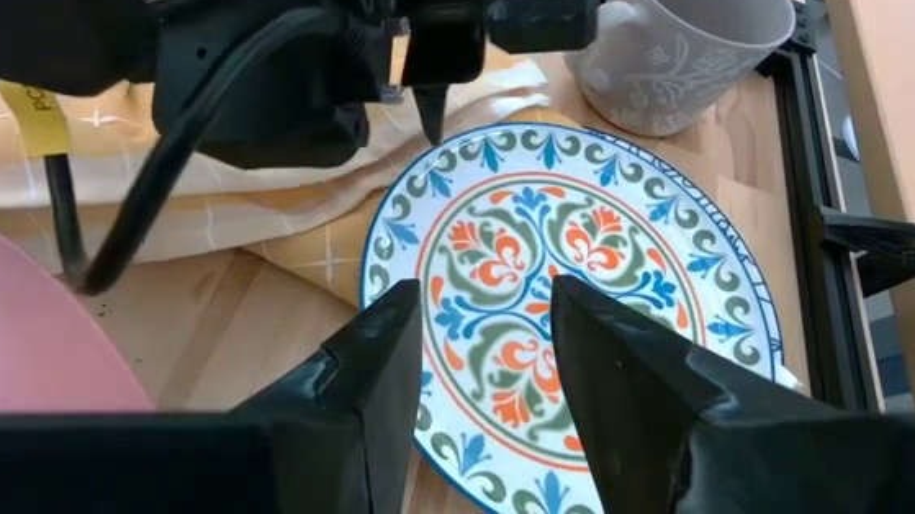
**Please say whether the plate near <506, 302> lies to the right of the robot's hand.**
yes

**What advance is still needed to bring the fingertips level with the plate near <506, 302>?**
130 mm

